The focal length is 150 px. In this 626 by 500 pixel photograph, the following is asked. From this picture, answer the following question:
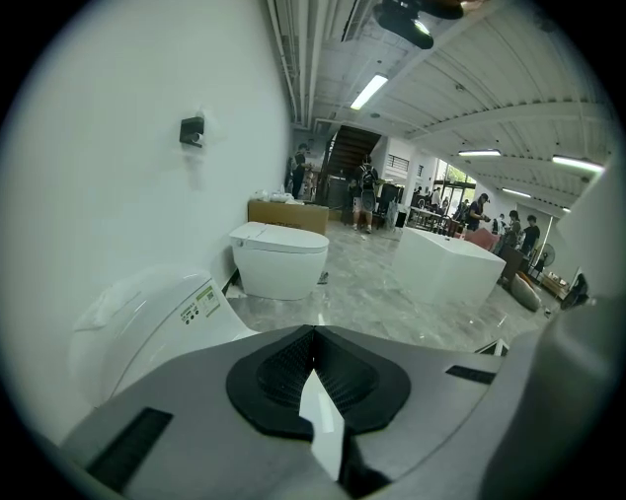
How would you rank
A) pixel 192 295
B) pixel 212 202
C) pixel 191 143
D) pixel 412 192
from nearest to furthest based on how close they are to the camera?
pixel 192 295, pixel 191 143, pixel 212 202, pixel 412 192

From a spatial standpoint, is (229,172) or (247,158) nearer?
(229,172)

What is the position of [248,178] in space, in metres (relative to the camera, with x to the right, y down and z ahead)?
(-0.644, -0.709, 1.335)

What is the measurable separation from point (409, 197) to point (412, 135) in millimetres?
1903

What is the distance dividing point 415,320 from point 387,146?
15.706ft

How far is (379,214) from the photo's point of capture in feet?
14.31

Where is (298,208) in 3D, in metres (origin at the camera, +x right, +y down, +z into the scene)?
(-0.147, -0.426, 1.492)

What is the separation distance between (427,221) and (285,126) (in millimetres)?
5258

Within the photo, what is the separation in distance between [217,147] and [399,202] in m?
5.05

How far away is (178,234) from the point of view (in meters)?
0.56

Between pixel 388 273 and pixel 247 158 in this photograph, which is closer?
pixel 247 158

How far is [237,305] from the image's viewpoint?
1.03 metres

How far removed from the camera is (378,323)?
3.339 ft

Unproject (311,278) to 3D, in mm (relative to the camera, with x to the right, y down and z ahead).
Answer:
(-11, 219, 1120)

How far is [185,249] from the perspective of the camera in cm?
62.3

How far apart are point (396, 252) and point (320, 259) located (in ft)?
4.43

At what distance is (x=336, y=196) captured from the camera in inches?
165.93

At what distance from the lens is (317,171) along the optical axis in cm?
478.4

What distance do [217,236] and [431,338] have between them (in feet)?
5.80

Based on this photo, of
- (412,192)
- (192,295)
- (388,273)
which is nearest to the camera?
(192,295)

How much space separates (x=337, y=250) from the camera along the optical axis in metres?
2.27

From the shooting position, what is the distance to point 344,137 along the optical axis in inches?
159.52

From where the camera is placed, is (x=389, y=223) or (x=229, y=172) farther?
(x=389, y=223)
